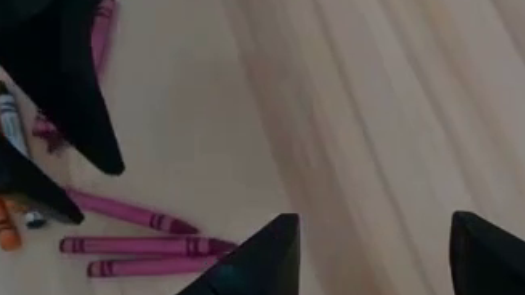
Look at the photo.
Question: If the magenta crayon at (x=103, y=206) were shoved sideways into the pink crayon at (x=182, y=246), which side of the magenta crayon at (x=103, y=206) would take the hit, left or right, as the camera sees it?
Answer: Right.

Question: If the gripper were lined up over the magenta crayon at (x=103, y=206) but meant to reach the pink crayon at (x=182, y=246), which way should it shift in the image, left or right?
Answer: Right.

